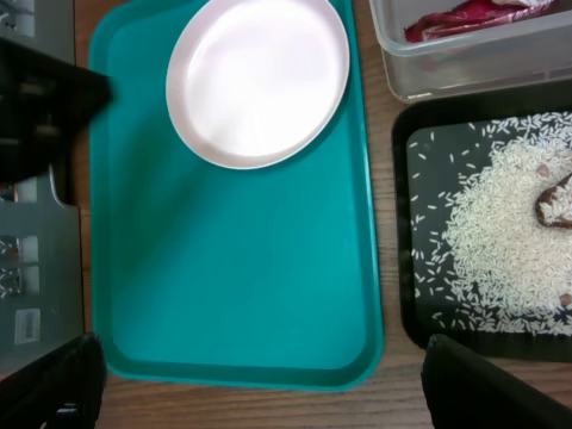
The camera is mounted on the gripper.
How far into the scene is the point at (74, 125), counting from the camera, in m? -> 0.211
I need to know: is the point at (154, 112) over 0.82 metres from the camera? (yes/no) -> No
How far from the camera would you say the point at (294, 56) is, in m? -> 0.368
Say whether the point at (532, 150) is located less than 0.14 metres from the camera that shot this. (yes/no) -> No
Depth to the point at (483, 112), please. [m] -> 0.318
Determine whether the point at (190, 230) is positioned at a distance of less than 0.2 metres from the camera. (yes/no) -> No
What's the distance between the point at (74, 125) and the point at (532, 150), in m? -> 0.323
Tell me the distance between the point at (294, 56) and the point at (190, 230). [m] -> 0.200
